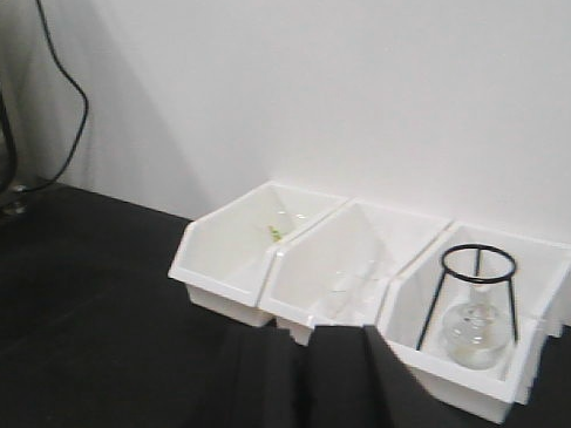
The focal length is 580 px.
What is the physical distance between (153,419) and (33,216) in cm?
69.2

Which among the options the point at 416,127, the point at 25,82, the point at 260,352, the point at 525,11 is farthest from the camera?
the point at 25,82

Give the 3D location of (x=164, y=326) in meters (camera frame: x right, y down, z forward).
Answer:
(-0.165, 0.154, 0.796)

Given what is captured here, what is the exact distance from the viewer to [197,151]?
3.382 ft

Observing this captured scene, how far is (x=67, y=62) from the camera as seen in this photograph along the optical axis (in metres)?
1.151

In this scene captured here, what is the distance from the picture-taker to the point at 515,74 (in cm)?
66.3

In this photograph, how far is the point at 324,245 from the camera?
79.7 centimetres

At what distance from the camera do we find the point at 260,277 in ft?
2.399

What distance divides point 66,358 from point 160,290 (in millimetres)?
175

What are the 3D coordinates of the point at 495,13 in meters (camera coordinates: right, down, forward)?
(0.236, -0.226, 0.651)

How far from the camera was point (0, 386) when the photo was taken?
71.0 cm

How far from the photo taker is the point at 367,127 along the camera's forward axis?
2.641 feet

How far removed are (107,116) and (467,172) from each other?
721 mm

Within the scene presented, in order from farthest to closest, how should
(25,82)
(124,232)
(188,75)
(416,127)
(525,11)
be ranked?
(25,82) → (124,232) → (188,75) → (416,127) → (525,11)

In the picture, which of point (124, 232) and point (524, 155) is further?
point (124, 232)

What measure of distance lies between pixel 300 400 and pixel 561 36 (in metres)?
0.643

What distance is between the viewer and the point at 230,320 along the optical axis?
0.795m

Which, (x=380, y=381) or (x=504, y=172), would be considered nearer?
(x=380, y=381)

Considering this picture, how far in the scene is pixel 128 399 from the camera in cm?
67.2

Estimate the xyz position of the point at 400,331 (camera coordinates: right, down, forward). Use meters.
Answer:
(0.130, 0.133, 0.654)

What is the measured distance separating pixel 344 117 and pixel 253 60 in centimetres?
17.2

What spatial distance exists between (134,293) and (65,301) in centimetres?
10.1

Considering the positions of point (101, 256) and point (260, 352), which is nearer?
point (260, 352)
